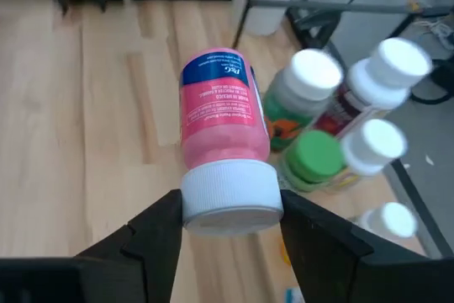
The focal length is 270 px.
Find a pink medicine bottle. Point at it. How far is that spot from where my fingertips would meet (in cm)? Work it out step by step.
Where the fingertips would meet: pixel (235, 199), depth: about 10.9 cm
Pink medicine bottle: pixel (229, 188), depth: about 8.8 cm
Ahead = object depth - fingertip depth = 8.8 - 10.9 = -2.1 cm
Right of the fingertips: about -0.4 cm
Down from the fingertips: about -0.7 cm
Distance = sqrt(ahead^2 + right^2 + down^2) = sqrt((-2.1)^2 + (-0.4)^2 + (-0.7)^2) = 2.2 cm
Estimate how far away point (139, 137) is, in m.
0.37
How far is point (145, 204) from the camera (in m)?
0.33
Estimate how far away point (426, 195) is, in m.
1.38
